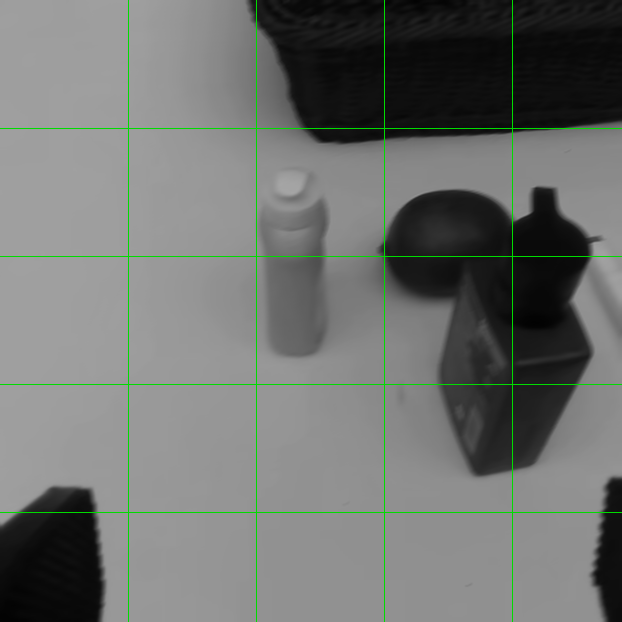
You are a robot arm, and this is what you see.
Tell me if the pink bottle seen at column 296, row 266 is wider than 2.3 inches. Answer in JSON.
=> {"answer": false}
